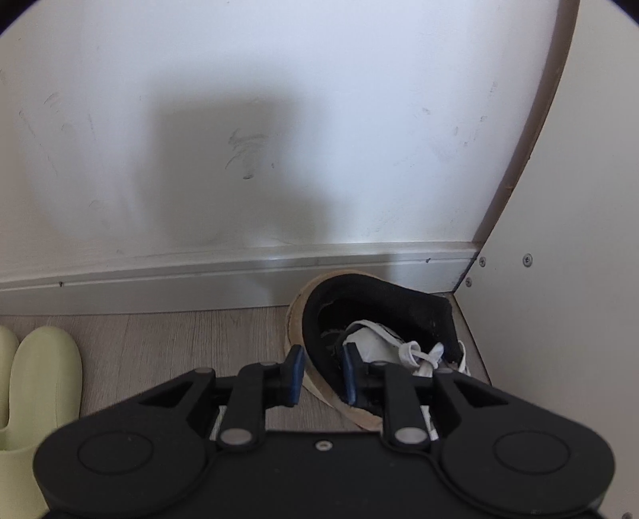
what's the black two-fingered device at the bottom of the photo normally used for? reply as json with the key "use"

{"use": "gripping and picking up objects"}

The white baseboard at (200, 276) is how far from point (135, 496) in cm?

22.2 cm

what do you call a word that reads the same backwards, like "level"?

it's called a palindrome.

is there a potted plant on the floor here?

no, there's no plant

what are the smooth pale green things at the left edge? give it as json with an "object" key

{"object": "slippers"}

